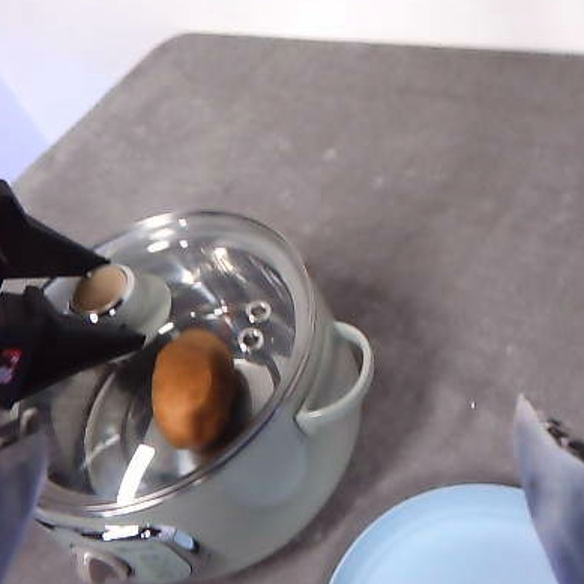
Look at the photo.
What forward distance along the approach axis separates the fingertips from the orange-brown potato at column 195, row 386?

around 28.8 centimeters

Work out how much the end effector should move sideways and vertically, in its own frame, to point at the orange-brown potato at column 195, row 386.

left 5.9 centimeters and down 14.7 centimeters

